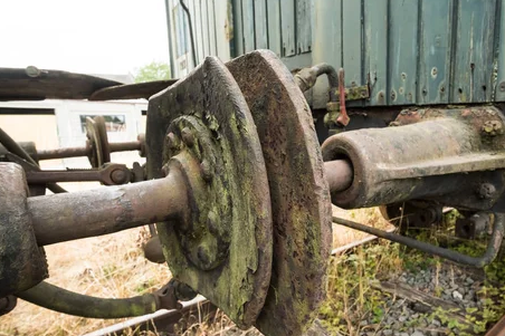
[INFO] depth to the round metal buffer disc at column 289, row 193 (inches): 23.5
